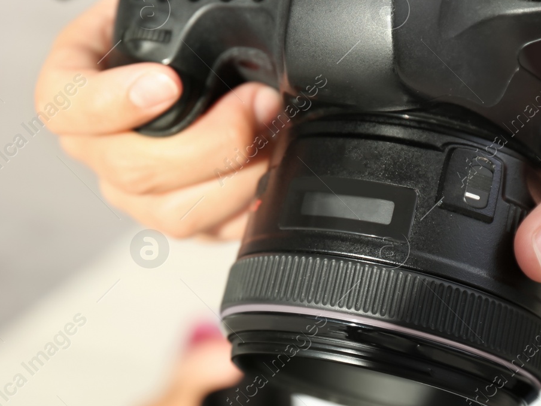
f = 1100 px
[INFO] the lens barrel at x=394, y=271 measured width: 8.5 centimeters
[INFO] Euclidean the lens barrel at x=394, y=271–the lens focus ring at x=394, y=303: 0.8 centimeters
